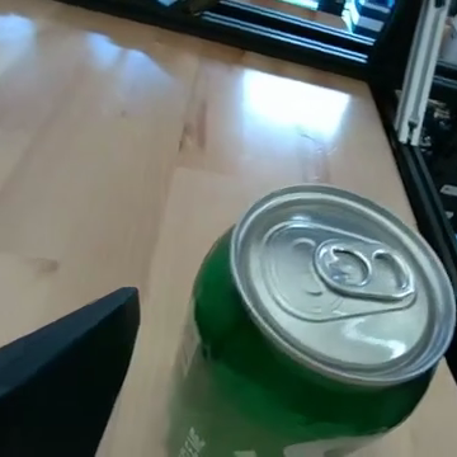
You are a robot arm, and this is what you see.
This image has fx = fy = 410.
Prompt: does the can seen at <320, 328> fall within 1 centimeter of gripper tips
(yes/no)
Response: No

